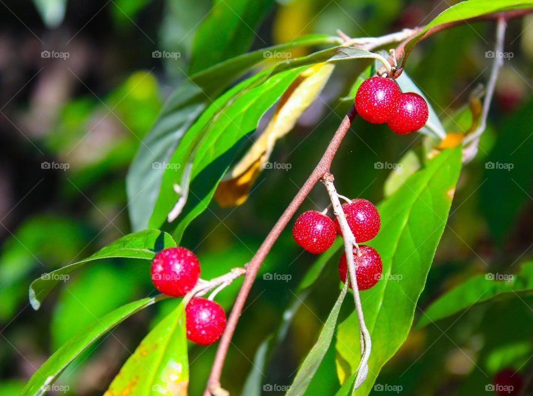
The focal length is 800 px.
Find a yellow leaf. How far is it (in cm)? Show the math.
Location: (271, 134)
Endpoints: (220, 205), (325, 63)
Size in pixels = sqrt((325 - 220)^2 + (205 - 63)^2) = 177 px
Actual size: about 3.2 cm
Distance from the camera = focal length * actual size / size in pixels = 800 * 3.2 / 177 = 14.5 cm
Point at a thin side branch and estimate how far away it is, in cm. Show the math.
Location: (352, 279)
Endpoints: (332, 175), (364, 380)
Size in pixels = sqrt((364 - 332)^2 + (380 - 175)^2) = 207 px
Actual size: about 2.9 cm
Distance from the camera = focal length * actual size / size in pixels = 800 * 2.9 / 207 = 11.2 cm
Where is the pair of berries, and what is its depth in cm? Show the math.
Location: (181, 282)
Endpoints: (163, 249), (215, 340)
Size in pixels = sqrt((215 - 163)^2 + (340 - 249)^2) = 105 px
Actual size: about 1.6 cm
Distance from the camera = focal length * actual size / size in pixels = 800 * 1.6 / 105 = 12.2 cm
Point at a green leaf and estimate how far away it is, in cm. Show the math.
Location: (400, 264)
Endpoints: (355, 392), (444, 151)
Size in pixels = sqrt((444 - 355)^2 + (392 - 151)^2) = 257 px
Actual size: about 4.4 cm
Distance from the camera = focal length * actual size / size in pixels = 800 * 4.4 / 257 = 13.7 cm
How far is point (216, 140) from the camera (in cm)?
13.9
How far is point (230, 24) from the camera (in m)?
0.166
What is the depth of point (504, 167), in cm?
18.8
